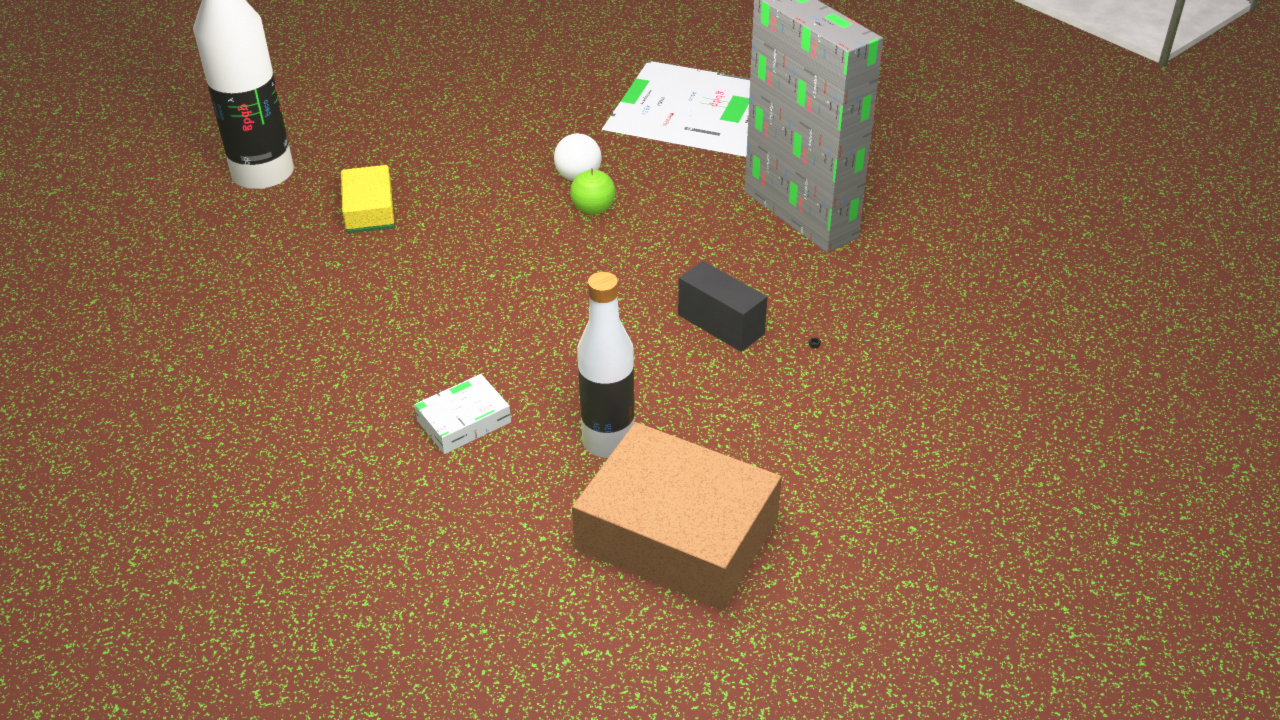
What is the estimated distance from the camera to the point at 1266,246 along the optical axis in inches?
70.02

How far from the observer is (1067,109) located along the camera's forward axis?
2029 millimetres

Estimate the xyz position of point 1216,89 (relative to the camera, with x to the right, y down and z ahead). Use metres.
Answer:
(0.885, -0.415, 2.067)

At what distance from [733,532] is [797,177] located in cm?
60.1

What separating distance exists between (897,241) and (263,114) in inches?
34.42

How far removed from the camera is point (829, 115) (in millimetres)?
1654

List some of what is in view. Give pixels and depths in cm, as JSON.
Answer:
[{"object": "box", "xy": [677, 514], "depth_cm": 135.7}]

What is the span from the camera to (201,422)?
5.107ft

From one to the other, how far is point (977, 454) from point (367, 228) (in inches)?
33.75

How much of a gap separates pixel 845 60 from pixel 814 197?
217 millimetres

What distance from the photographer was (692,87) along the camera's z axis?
2086 mm

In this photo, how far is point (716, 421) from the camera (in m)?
1.549

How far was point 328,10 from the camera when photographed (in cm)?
228.0

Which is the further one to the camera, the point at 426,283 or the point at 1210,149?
the point at 1210,149

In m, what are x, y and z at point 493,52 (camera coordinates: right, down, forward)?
(-0.236, -0.496, 2.171)

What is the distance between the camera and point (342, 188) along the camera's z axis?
6.012ft

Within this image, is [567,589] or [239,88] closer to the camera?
[567,589]
